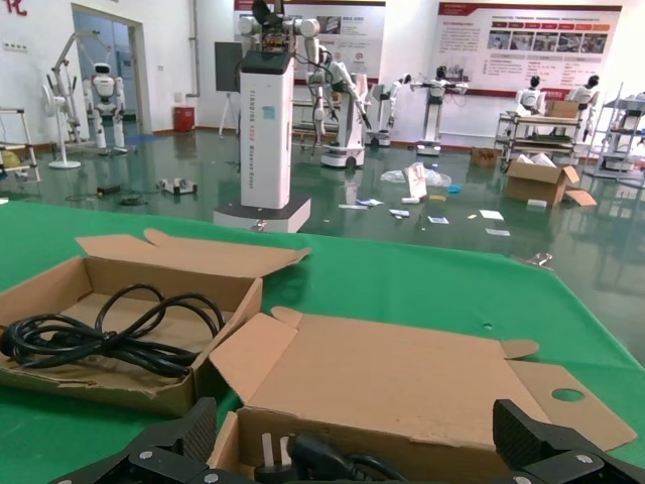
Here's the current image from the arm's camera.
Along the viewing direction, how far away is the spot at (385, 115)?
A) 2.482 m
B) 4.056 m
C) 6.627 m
C)
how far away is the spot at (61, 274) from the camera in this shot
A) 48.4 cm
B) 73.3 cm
A)
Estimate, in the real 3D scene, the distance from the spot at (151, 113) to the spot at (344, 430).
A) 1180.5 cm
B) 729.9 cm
B)
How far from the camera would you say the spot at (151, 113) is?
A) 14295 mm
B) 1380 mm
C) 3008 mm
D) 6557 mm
D)
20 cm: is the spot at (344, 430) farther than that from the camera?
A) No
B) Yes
B)
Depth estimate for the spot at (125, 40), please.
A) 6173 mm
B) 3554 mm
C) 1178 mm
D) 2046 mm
A)
